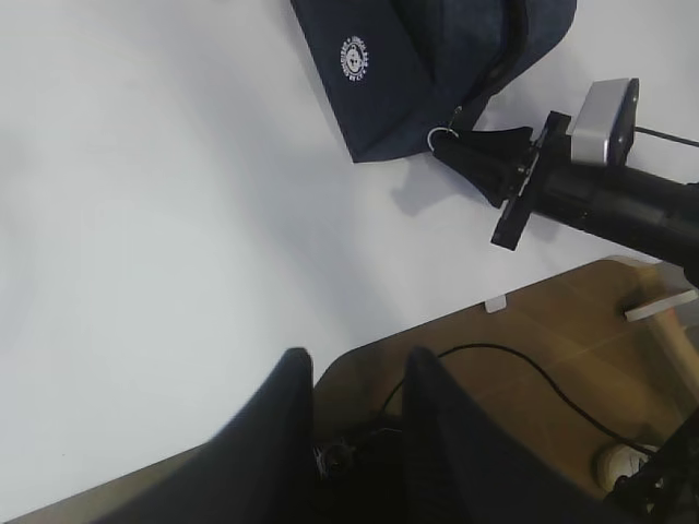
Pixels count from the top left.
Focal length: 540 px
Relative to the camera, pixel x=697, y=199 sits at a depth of 343 mm.
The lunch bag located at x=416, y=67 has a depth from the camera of 398 mm.
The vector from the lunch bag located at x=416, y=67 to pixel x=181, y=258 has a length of 244 mm.
